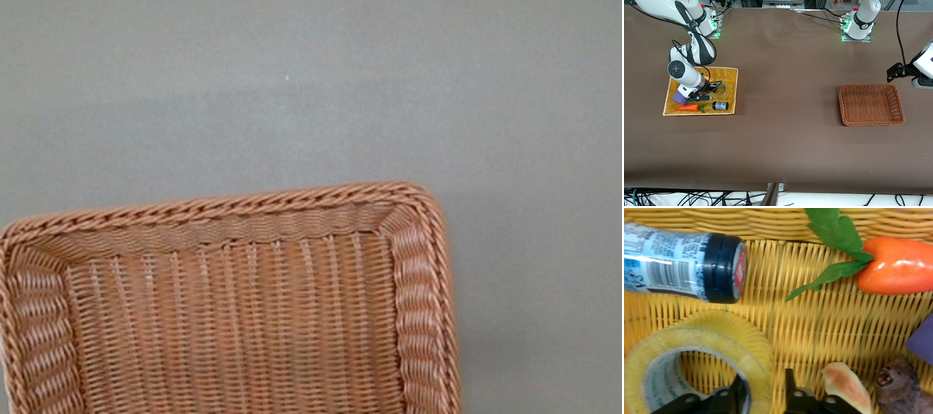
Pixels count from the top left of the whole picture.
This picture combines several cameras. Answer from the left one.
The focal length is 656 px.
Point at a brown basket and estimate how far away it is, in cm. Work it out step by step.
Location: (214, 205)
Edge pixels: (6, 379), (455, 332)
Apparent span = √((455 - 6)² + (379 - 332)²) = 451 px
Real span ≈ 34.3 cm
Distance from the camera = focal length · real span / apparent span = 656 · 34.3 / 451 = 49.9 cm
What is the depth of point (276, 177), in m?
0.54
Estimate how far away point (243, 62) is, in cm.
53.2
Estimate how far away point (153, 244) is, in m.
0.53
